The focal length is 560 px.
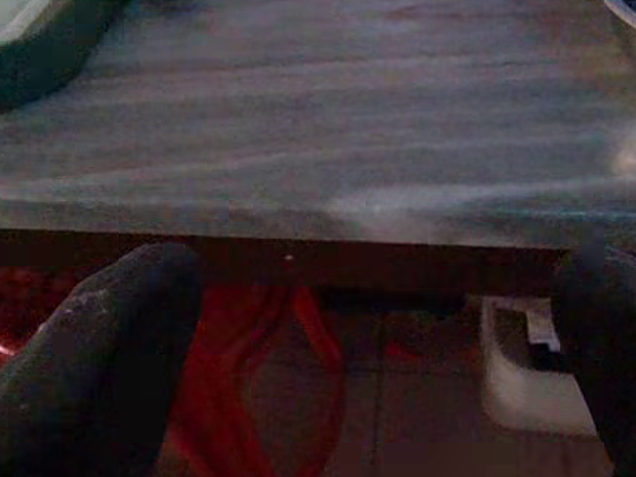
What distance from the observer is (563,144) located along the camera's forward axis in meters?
0.17

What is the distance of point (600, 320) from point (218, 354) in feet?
1.33

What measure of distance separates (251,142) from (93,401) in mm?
133

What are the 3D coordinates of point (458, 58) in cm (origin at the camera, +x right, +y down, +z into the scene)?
(5.2, -6.7, 20.7)

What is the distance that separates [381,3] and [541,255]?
13.4cm

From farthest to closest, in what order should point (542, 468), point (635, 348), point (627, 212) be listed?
point (542, 468), point (627, 212), point (635, 348)

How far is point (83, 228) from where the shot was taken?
0.19 meters

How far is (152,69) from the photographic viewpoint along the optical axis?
0.23 metres

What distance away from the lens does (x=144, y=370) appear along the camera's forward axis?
7.7 centimetres

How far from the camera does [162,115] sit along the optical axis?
0.20m

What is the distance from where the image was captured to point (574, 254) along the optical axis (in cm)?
9.8

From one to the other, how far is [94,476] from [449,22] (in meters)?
0.21

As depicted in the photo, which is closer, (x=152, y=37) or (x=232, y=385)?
(x=152, y=37)

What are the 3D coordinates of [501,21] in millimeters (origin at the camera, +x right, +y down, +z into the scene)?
(72, -86, 220)

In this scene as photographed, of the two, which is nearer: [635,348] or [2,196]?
[635,348]

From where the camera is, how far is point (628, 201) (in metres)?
0.15

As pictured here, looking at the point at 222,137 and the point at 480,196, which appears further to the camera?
the point at 222,137

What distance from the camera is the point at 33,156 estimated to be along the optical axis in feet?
0.65

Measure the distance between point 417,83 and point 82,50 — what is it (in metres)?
0.14

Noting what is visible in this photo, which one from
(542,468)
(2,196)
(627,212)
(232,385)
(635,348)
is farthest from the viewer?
(542,468)

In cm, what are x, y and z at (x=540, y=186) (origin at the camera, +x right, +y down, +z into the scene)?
(6.3, -1.5, 15.9)

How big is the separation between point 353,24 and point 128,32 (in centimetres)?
9.7

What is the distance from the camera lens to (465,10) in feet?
0.75
